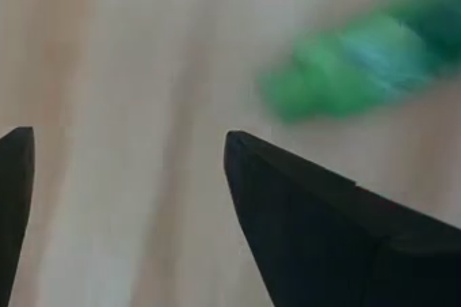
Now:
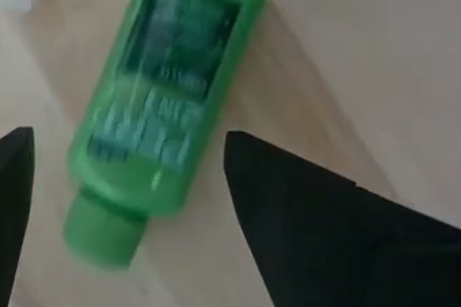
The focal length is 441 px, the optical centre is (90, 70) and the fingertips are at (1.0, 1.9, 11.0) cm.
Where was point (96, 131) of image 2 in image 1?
[351, 45]
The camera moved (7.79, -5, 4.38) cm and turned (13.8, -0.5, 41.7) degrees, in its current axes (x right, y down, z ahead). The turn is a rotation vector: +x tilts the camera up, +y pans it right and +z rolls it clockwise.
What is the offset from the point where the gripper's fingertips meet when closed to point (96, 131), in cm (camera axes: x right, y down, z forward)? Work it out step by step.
In image 1: (351, 45)
Lens distortion: small
Without the rotation = (351, 45) rotated by (-13.8, 0.5, -41.7) degrees = (303, -23)
Disparity in x = 303 - 96 = 207 px
Pixels from centre = 303 - 90 = 213 px
Depth = (focal length × move right - pixels from centre × move ahead) / disparity = (441 × 7.79 - 213 × 4.38) / 207 = (3435.39 - 932.94) / 207 = 2502.45 / 207 = 12.1 cm
Right of the camera = (x - centre x) × depth / focal length = (96 - 90) × 12.1 / 441 = 0.2 cm
Down from the camera = (y - centre y) × depth / focal length = (131 - 70) × 12.1 / 441 = 1.7 cm
Offset = (right, down, depth) - fingertips = (0.2, 1.7, 12.1) - (1.0, 1.9, 11.0) = (-0.8, -0.2, 1.1) cm
Is that point where the fingertips would close? maybe
